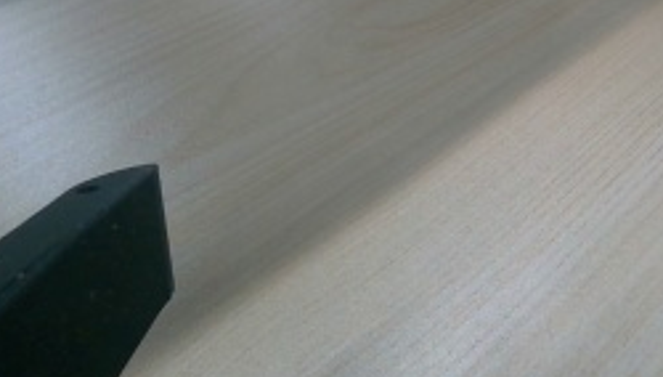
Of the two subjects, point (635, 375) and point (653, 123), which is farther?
point (653, 123)

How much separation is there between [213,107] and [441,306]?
12.2 centimetres

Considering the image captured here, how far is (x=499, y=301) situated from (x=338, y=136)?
8.6 centimetres

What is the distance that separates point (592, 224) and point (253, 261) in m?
0.107

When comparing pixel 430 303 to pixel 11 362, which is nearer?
pixel 11 362

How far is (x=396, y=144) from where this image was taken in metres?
0.209

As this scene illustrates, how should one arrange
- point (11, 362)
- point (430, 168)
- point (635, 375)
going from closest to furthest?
1. point (11, 362)
2. point (635, 375)
3. point (430, 168)

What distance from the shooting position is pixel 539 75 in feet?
0.745

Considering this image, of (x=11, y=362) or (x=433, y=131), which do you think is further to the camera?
(x=433, y=131)

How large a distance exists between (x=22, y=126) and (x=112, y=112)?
0.110 ft

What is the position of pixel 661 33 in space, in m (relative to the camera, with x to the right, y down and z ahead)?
(0.147, -0.069, 0.236)

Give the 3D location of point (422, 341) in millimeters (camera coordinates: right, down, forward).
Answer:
(25, 41, 158)

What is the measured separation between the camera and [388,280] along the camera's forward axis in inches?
6.76

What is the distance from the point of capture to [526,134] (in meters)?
0.205

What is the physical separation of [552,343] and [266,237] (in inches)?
3.56

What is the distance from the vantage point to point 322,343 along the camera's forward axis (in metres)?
0.160

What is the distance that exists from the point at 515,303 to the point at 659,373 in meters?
0.040

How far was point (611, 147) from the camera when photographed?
0.643ft

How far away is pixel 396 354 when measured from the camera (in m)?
0.156

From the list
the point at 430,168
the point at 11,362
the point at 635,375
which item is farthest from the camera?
the point at 430,168

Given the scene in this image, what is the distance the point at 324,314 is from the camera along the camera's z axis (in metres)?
0.167

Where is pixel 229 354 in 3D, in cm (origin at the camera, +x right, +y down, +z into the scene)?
(-2.6, 4.4, 16.1)

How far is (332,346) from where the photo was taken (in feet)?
0.524
